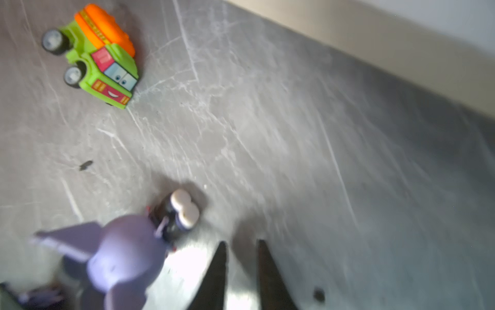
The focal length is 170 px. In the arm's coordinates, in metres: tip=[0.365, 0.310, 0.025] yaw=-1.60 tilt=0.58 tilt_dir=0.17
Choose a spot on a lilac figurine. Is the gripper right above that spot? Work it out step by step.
Lilac figurine: at (125, 255)
Spot straight below the gripper: (241, 241)
Gap right in the picture ≈ -0.048 m
Gap up in the picture ≈ 0.005 m (as if seen from straight overhead; perspective puts the point's pixel below the landing spot)
Picture right, in the arm's axes = (cos(yaw), sin(yaw)) = (cos(-1.60), sin(-1.60)) = (-0.029, -1.000)
Picture up, in the arm's axes = (-sin(yaw), cos(yaw)) = (1.000, -0.029)
Move = gap right × picture right + gap up × picture up = -0.048 × (-0.029, -1.000) + 0.005 × (1.000, -0.029) = (0.006, 0.048) m
Goal = tip + move = (0.365, 0.310) + (0.006, 0.048) = (0.371, 0.358) m
Distance to move = √(0.006² + 0.048²) = 0.048 m
Lined up (within 0.02 m)? 0.048 ≥ 0.02, so no
